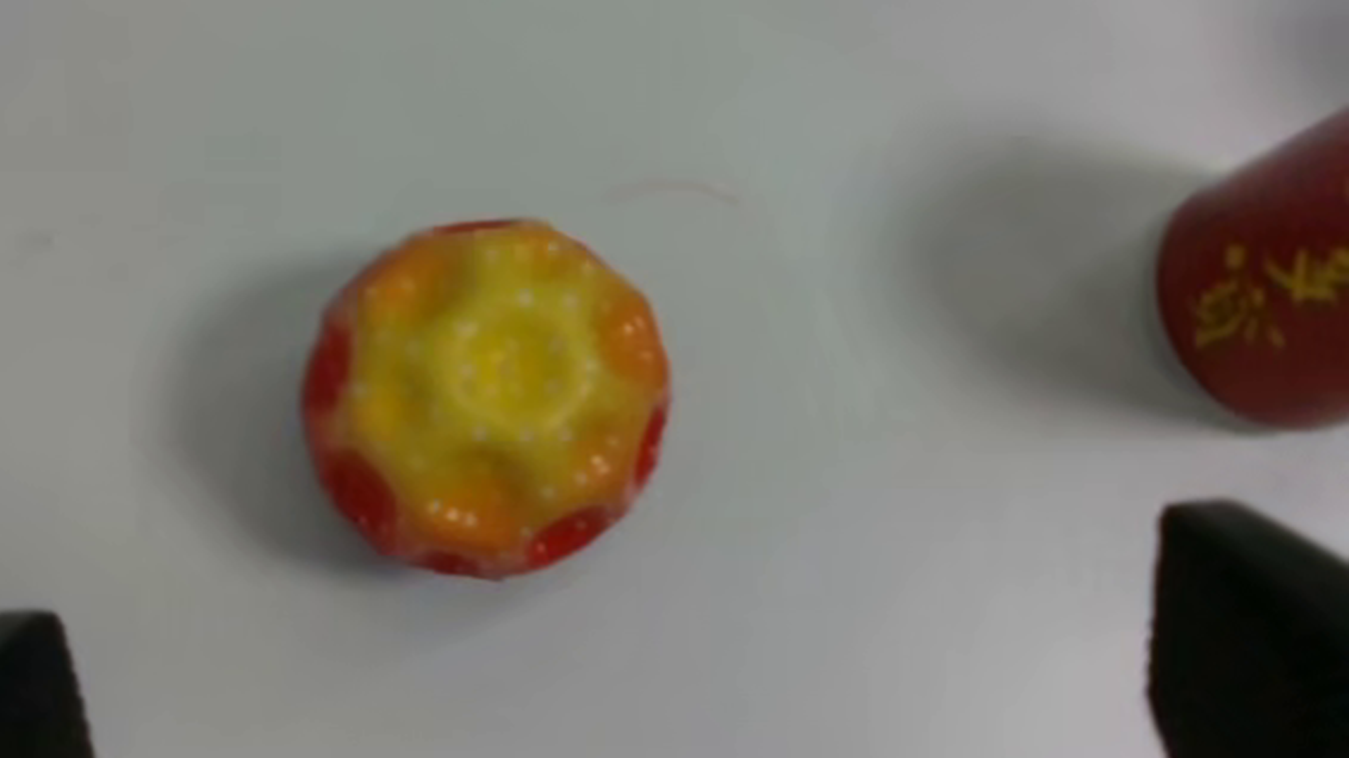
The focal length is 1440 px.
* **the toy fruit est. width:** 7 cm.
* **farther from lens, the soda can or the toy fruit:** The soda can.
